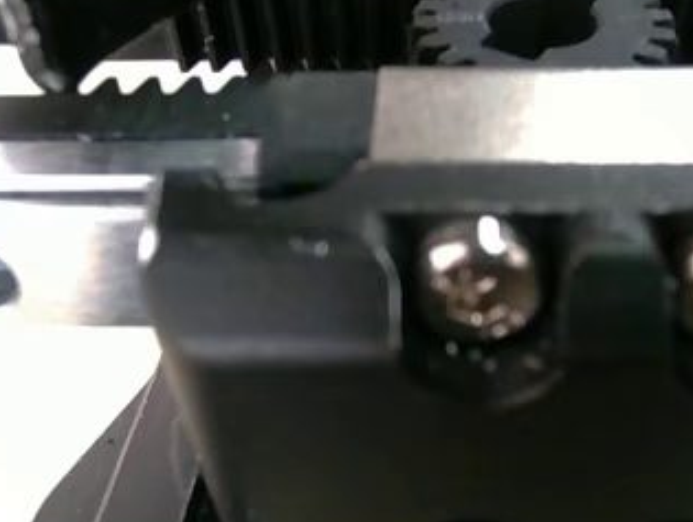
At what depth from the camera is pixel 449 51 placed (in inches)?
2.16

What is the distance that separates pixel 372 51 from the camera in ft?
0.222

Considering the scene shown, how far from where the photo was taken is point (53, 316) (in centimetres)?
5.7

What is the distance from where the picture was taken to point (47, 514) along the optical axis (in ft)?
0.215

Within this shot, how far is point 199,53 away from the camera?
0.224 feet

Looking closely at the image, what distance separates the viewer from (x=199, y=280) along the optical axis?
0.044 metres

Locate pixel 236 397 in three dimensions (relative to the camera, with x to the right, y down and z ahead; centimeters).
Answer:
(-0.6, 0.7, 4.8)

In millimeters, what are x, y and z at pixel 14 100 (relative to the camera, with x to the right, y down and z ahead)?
(-21, -10, 56)

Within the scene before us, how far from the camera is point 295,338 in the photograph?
4.5cm

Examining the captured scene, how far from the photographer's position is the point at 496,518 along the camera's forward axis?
0.053 metres

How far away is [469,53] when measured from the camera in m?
0.055
